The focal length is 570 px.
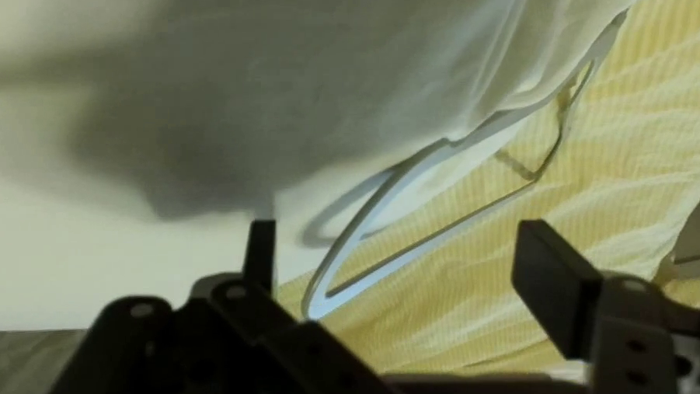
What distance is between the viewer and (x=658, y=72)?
0.449m

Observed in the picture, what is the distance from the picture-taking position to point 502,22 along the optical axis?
6.97 inches

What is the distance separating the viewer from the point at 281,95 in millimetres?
148

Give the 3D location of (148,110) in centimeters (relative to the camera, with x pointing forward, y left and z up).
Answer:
(13.6, 5.0, 2.1)

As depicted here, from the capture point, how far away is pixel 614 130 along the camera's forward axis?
513mm

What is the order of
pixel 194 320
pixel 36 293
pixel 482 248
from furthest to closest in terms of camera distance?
pixel 482 248
pixel 36 293
pixel 194 320

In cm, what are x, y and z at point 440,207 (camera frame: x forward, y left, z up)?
(59.7, -9.2, -1.0)

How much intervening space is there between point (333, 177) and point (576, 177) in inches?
17.46

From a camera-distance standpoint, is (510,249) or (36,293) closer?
(36,293)

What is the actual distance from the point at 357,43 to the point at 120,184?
0.077m

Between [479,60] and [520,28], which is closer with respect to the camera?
[479,60]

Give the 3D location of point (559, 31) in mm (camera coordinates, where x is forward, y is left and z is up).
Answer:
(238, -84, 67)

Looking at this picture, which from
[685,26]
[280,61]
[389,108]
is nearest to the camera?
[280,61]

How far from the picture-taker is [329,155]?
7.11 inches

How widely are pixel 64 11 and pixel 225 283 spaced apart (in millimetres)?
64

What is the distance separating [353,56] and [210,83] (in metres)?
0.038

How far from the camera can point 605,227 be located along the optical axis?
67.2 cm

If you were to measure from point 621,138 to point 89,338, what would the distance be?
0.518m

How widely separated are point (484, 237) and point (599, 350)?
594 millimetres

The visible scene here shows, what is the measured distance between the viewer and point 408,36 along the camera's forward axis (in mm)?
152

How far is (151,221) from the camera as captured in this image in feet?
0.592

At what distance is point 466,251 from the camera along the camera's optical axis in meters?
0.712
